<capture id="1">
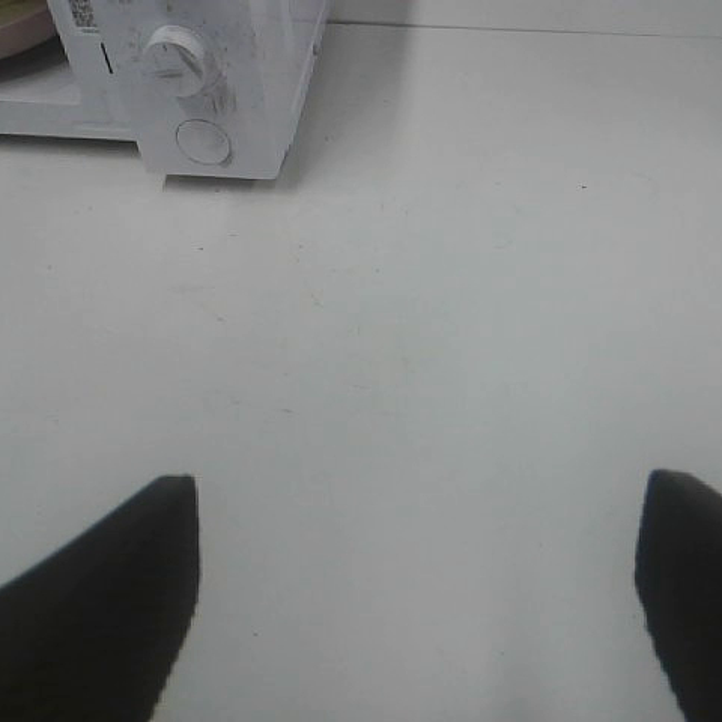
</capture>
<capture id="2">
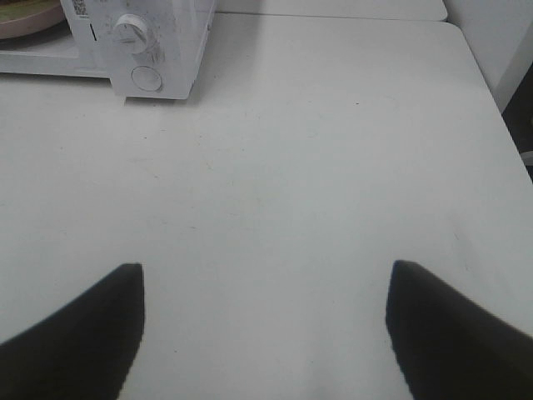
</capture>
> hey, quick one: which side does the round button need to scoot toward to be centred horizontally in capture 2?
right
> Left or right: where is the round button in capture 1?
left
